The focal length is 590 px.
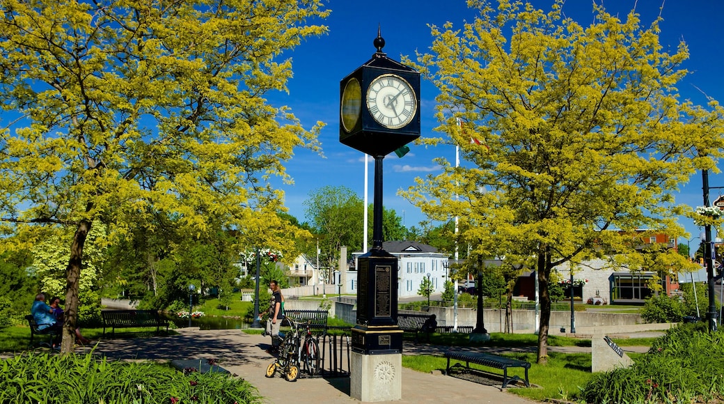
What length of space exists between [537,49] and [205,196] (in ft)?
29.6

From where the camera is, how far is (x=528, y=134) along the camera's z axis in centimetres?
1387

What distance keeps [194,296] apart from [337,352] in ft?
96.1

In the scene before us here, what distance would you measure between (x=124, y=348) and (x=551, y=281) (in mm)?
11853

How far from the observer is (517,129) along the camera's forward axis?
551 inches

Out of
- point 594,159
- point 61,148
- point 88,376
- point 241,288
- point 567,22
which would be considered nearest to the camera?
point 88,376

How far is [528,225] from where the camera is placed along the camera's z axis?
1303 cm

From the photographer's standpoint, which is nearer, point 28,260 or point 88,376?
point 88,376

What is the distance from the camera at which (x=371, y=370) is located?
906 centimetres

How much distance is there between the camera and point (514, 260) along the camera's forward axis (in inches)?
555

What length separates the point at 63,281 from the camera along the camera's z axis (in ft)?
97.5

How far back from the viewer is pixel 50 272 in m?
30.2

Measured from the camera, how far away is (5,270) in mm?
29547

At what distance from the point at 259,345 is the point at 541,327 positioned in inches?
310

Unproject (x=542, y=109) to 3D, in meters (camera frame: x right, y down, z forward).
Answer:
(4.45, -2.29, 14.52)

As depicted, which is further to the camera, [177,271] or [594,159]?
[177,271]

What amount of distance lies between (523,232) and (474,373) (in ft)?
10.5

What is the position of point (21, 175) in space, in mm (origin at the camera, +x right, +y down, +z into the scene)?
(-5916, -466, 10250)

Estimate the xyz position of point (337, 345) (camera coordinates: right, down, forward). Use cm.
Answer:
(-72, 430, 1764)

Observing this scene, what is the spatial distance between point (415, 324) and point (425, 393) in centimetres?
1144

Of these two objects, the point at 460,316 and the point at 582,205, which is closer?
the point at 582,205

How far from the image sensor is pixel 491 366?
11.1 metres

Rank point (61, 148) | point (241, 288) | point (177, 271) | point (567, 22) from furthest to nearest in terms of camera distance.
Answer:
point (241, 288), point (177, 271), point (567, 22), point (61, 148)
